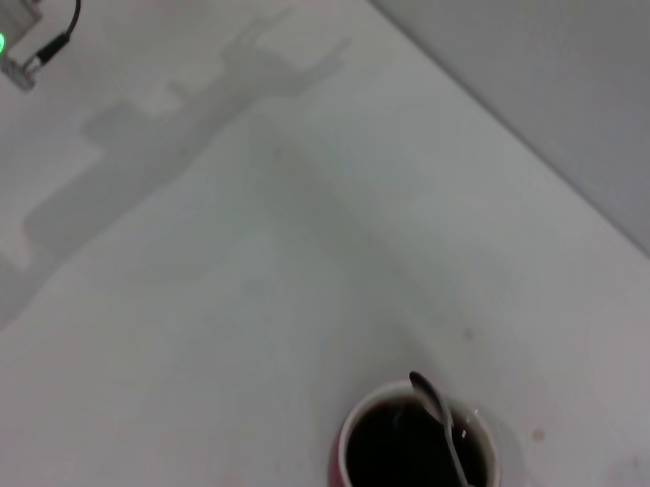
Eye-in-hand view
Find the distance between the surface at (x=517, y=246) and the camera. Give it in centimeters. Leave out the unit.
46
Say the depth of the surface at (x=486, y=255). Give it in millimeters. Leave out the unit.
457
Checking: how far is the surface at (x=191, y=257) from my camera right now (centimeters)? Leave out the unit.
46
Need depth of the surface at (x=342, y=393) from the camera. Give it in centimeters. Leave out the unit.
41
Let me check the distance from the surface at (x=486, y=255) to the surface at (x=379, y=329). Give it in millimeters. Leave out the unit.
101
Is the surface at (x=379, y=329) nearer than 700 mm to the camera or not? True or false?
True.
